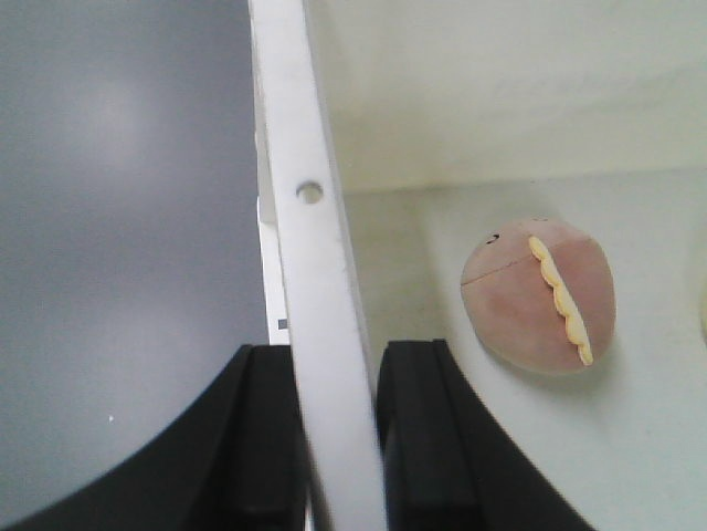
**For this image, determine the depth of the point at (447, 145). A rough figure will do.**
14 inches.

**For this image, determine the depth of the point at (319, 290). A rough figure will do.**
4 inches.

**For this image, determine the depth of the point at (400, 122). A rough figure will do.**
12 inches.

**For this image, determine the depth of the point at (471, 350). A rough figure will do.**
13 inches.

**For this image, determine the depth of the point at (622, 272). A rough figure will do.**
14 inches.

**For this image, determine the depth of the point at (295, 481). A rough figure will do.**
3 inches.

